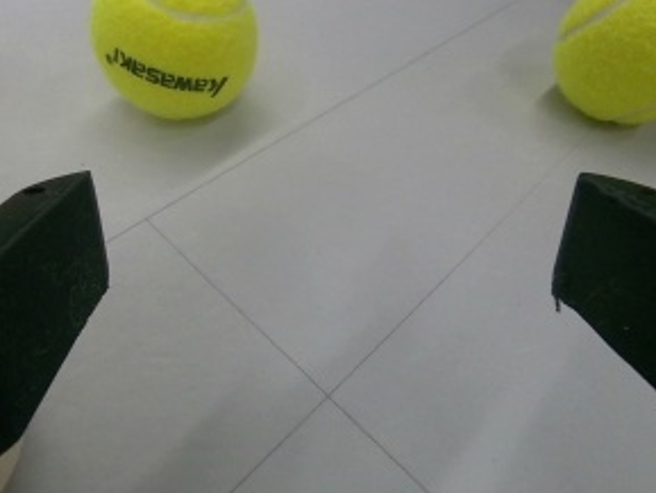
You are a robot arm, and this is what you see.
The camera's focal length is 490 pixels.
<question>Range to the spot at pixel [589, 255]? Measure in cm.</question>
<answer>8.7 cm</answer>
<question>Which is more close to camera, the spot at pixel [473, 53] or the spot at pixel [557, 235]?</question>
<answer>the spot at pixel [557, 235]</answer>
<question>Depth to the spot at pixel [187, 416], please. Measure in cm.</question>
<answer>13.1 cm</answer>
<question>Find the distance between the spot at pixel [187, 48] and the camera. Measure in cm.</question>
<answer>17.4 cm</answer>
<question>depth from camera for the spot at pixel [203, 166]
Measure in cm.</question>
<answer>19.3 cm</answer>
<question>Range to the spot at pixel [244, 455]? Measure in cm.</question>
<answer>12.7 cm</answer>
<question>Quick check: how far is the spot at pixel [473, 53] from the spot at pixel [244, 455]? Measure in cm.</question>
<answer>24.0 cm</answer>
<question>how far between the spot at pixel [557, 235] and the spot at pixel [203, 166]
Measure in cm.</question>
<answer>13.9 cm</answer>
